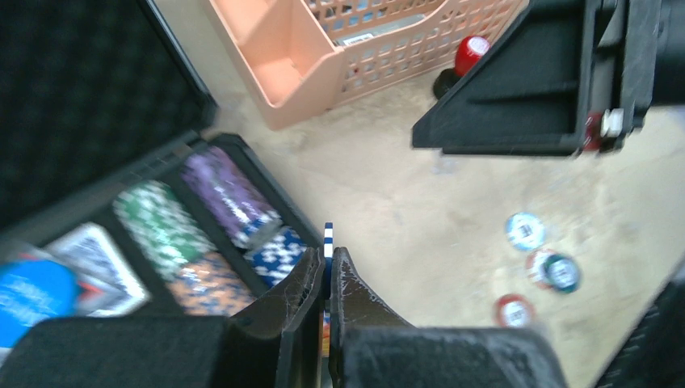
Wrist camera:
Q: How distant is the spot at pixel <99, 166> from the spot at pixel <74, 305>?
(A) 2.6 inches (B) 4.2 inches (C) 1.6 inches
A: (B) 4.2 inches
Q: How distant is the spot at pixel <492, 167> from the spot at pixel <158, 247>?
(A) 23.0 inches (B) 13.2 inches
A: (B) 13.2 inches
Q: Ranking the spot at pixel <320, 263> and the spot at pixel <636, 153> by distance from the camera, which comes out farther?
(A) the spot at pixel <320, 263> (B) the spot at pixel <636, 153>
A: (B) the spot at pixel <636, 153>
Q: If I'm looking through this camera, how far away is the spot at pixel <492, 167>?
(A) 15.3 inches (B) 5.3 inches (C) 9.0 inches
A: (A) 15.3 inches
Q: nearer the camera? the spot at pixel <165, 331> or the spot at pixel <74, 305>
(A) the spot at pixel <165, 331> (B) the spot at pixel <74, 305>
A: (A) the spot at pixel <165, 331>
Q: Say the depth of the spot at pixel <99, 166>.
(A) 22.4 inches (B) 10.3 inches
A: (B) 10.3 inches
Q: How far is the spot at pixel <158, 247> from where the picture was taken?
(A) 9.1 inches (B) 17.8 inches
A: (A) 9.1 inches
